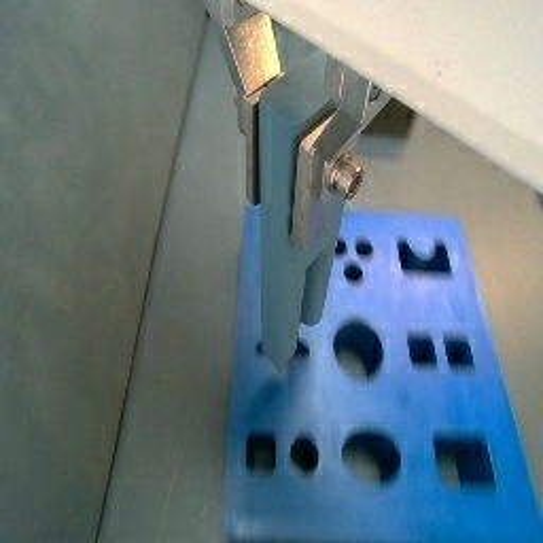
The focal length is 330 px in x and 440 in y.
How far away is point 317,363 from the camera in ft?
0.92

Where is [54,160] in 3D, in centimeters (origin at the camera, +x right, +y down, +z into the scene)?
(-19.9, -8.0, 31.0)

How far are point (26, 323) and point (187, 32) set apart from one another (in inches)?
16.68

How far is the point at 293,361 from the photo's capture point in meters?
0.28

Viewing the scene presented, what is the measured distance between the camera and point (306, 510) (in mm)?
235

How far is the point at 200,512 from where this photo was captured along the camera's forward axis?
276 mm

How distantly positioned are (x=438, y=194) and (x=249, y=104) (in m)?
0.39

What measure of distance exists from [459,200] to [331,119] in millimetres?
391

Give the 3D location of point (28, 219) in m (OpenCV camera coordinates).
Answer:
(-0.202, -0.035, 0.280)

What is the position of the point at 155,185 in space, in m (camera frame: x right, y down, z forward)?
(-0.133, -0.080, 0.402)

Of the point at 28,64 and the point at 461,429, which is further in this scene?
the point at 28,64

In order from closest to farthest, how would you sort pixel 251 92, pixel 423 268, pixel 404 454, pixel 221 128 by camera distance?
pixel 251 92
pixel 404 454
pixel 423 268
pixel 221 128

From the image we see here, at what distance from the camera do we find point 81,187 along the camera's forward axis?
32.5cm

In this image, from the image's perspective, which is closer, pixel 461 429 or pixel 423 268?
pixel 461 429

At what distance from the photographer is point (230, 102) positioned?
49.9 centimetres

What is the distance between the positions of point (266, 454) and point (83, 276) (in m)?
0.20

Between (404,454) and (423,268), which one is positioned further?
(423,268)

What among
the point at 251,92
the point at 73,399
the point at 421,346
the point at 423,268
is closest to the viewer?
the point at 251,92

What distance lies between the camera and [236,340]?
287mm

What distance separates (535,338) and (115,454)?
1.406 feet

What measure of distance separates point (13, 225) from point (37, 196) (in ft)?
0.10

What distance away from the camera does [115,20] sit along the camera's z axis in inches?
16.26

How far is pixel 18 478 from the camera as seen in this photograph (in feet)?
0.77
